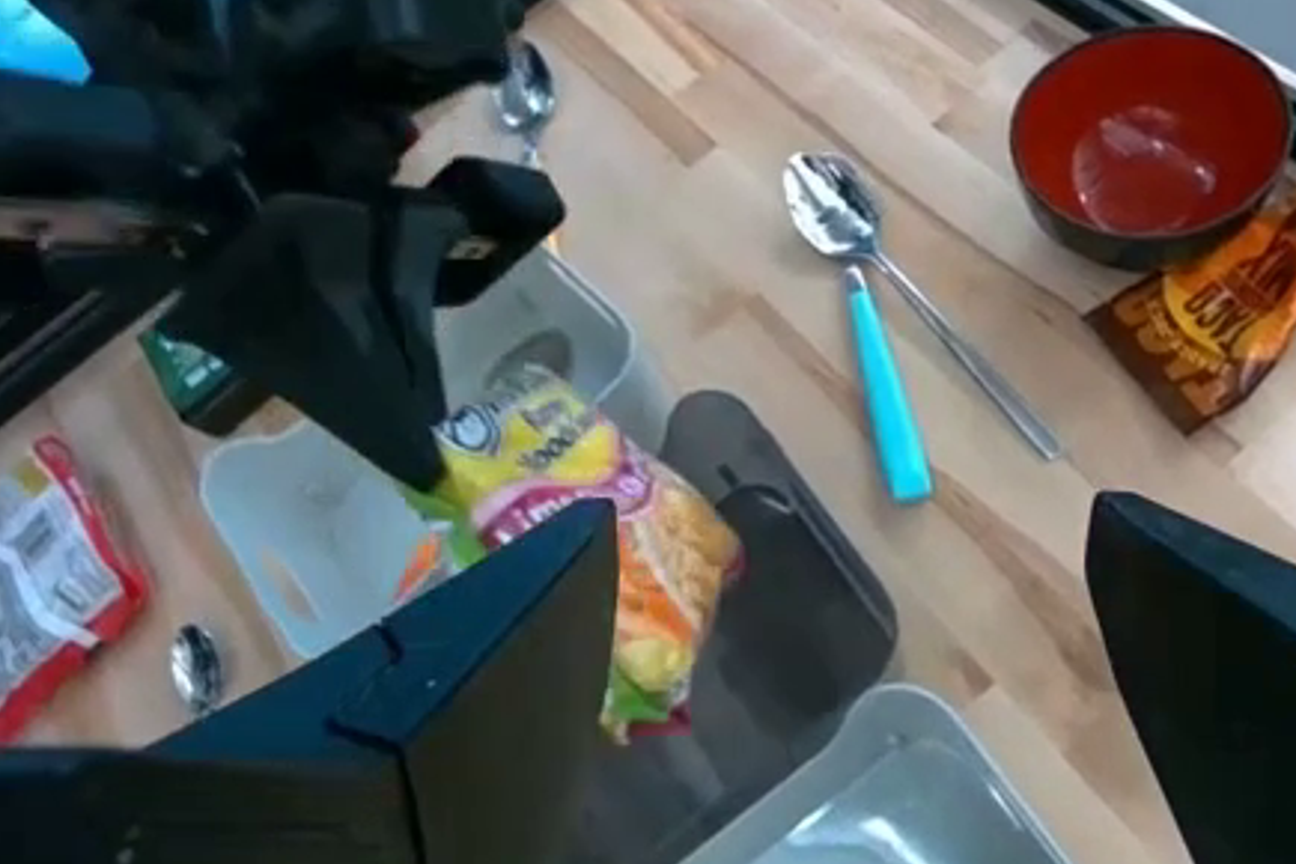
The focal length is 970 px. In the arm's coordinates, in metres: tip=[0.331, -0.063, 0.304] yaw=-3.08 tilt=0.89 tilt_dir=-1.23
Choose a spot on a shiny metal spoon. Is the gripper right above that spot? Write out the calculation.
Shiny metal spoon: pixel (829, 198)
Spot straight below the gripper: (1064, 786)
Offset right in the picture ≈ -0.080 m
Offset up in the picture ≈ 0.278 m
Picture right, in the arm's axes = (cos(yaw), sin(yaw)) = (cos(-3.08), sin(-3.08)) = (-0.998, -0.062)
Picture up, in the arm's axes = (-sin(yaw), cos(yaw)) = (0.062, -0.998)
Move = offset right * picture right + offset up * picture up = -0.080 * (-0.998, -0.062) + 0.278 * (0.062, -0.998) = (0.097, -0.272) m
Goal = tip + move = (0.331, -0.063) + (0.097, -0.272) = (0.428, -0.335) m
Distance to move = sqrt(0.097^2 + (-0.272)^2) = 0.289 m
Lined up (within 0.02 m)? 0.289 >= 0.02, so no
